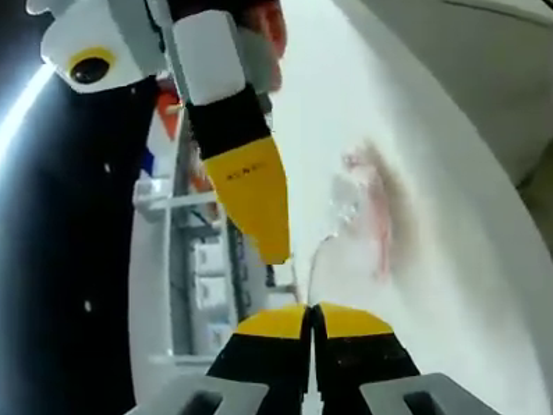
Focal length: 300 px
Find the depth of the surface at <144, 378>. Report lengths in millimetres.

Roughly 2467 mm.

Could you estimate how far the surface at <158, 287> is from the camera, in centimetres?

Estimated at 301.5 cm.

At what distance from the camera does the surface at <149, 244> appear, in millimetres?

About 3301 mm.

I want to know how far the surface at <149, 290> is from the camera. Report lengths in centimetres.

About 299.3 cm from the camera.

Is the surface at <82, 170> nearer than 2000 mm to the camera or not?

Nope

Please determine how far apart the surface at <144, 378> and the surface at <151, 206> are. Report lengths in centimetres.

Somewhere around 182.7 cm.

